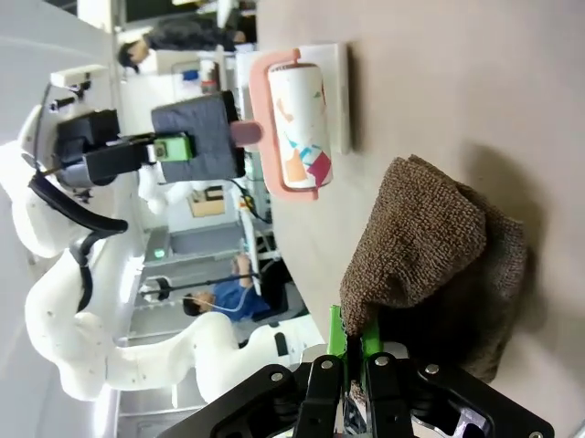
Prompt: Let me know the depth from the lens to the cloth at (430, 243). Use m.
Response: About 0.106 meters from the camera.

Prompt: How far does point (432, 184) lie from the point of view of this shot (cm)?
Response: Maybe 11.1 centimeters.

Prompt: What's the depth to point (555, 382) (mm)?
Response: It's 110 millimeters away.

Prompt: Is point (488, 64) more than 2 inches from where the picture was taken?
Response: yep

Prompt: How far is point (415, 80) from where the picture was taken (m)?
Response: Around 0.190 meters.

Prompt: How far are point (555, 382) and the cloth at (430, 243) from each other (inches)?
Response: Somewhere around 4.2 inches.

